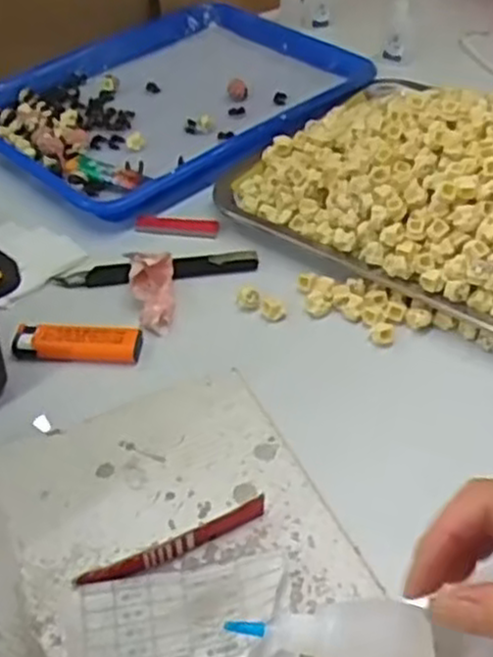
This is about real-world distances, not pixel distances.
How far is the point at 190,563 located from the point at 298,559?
54mm

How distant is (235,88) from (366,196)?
256 mm

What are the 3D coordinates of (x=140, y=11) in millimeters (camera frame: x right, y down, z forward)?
(-116, -348, 841)

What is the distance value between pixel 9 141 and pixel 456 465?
457 mm

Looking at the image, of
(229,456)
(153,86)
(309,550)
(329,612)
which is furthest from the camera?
(153,86)

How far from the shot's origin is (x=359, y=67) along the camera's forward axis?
736 millimetres

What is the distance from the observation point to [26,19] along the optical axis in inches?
29.63

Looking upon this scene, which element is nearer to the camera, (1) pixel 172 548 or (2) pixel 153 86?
(1) pixel 172 548

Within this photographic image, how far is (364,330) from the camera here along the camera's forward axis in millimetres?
500

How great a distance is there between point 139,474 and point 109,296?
15.4 centimetres

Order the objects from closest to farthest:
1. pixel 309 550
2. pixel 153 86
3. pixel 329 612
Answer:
pixel 329 612 < pixel 309 550 < pixel 153 86

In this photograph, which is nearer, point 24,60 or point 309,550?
point 309,550

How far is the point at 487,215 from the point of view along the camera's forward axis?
48.8 cm

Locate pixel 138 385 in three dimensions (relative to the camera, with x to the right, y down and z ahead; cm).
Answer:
(-6.7, 3.5, 48.1)

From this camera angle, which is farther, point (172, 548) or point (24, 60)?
point (24, 60)

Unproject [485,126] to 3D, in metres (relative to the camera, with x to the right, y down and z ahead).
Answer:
(0.162, -0.136, 0.516)

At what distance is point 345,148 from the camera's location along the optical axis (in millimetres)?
570

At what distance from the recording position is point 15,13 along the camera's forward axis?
739mm

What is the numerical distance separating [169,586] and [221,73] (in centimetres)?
55.9

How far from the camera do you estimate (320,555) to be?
0.385 m

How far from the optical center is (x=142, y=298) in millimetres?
517

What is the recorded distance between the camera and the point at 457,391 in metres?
0.473

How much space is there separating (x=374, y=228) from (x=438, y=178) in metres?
0.053
